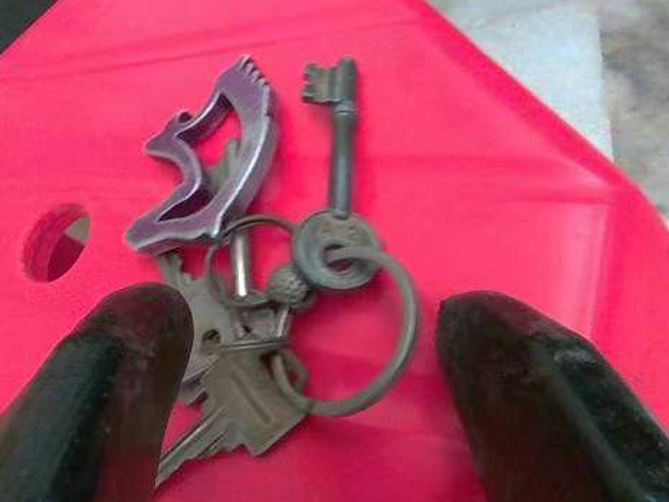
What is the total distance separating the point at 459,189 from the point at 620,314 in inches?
1.54

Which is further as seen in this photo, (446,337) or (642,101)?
(642,101)

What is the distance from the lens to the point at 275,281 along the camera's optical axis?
0.381ft

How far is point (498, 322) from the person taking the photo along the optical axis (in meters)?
0.088

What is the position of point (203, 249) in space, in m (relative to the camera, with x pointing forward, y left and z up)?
(0.140, 0.032, 0.000)

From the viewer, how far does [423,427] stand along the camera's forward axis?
10.4 cm

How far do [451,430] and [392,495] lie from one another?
0.61 inches

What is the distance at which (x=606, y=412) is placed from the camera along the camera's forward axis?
64mm

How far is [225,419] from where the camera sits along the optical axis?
11.4 cm

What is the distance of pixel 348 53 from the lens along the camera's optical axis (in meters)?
0.156

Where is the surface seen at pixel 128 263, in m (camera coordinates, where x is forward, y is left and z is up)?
(0.157, 0.057, -0.004)

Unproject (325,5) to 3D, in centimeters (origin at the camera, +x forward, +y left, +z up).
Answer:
(17.0, 0.3, 7.1)

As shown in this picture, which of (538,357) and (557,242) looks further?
(557,242)

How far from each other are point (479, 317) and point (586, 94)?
629mm

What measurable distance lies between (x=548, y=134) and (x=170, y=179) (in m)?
0.101

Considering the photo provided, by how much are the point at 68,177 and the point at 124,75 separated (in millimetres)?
42

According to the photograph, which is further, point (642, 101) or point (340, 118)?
point (642, 101)

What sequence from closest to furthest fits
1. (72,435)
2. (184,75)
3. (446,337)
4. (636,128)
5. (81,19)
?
(72,435) → (446,337) → (184,75) → (81,19) → (636,128)

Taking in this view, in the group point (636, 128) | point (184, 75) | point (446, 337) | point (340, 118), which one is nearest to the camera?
point (446, 337)

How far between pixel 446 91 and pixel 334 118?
2.7 cm

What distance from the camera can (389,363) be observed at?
0.105m

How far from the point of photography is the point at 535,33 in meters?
0.707

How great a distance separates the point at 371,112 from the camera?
0.468 feet
